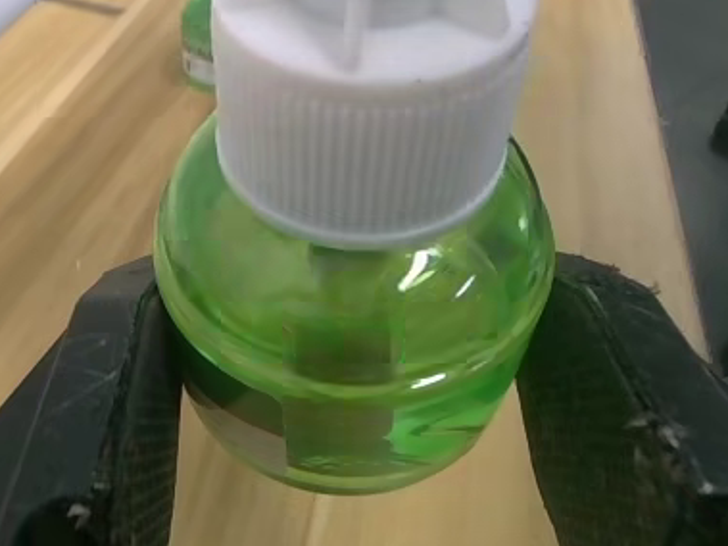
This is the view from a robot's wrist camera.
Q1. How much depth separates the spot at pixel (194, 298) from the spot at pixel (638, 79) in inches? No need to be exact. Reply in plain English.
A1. The spot at pixel (638, 79) sits 10 inches further back.

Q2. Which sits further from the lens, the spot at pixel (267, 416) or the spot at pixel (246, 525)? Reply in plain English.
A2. The spot at pixel (246, 525), it's more distant.

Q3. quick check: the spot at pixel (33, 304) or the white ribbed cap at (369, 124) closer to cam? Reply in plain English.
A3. That's the white ribbed cap at (369, 124).

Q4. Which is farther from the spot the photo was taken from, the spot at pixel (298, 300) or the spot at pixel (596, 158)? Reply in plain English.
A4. My answer is the spot at pixel (596, 158).

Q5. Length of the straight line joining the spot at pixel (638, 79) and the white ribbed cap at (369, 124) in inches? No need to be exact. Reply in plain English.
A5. Just about 12 inches.

